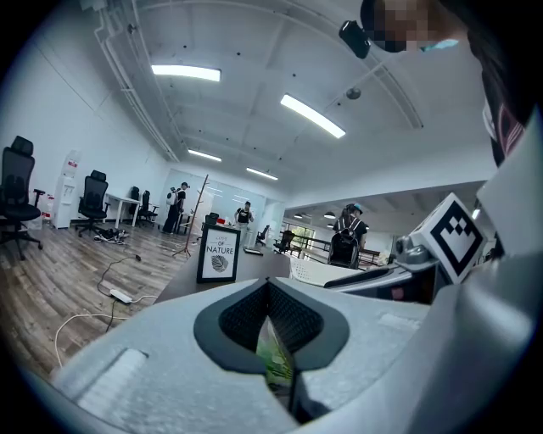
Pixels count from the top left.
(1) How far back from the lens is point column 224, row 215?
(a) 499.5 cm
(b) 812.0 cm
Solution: a
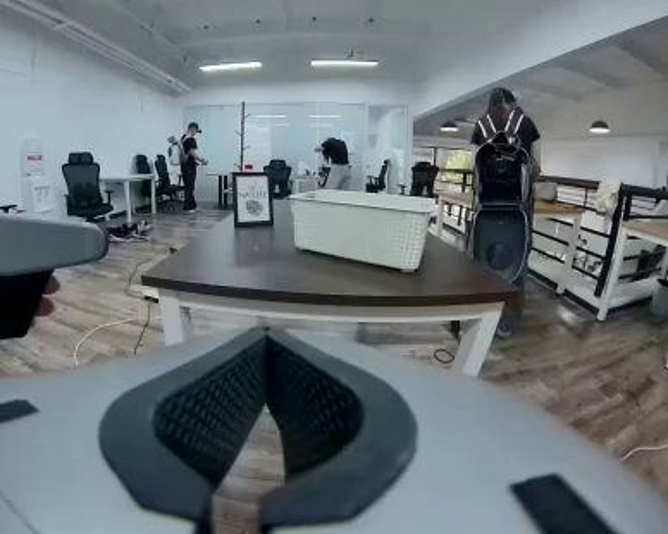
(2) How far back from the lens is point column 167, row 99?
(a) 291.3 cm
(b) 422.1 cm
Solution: b
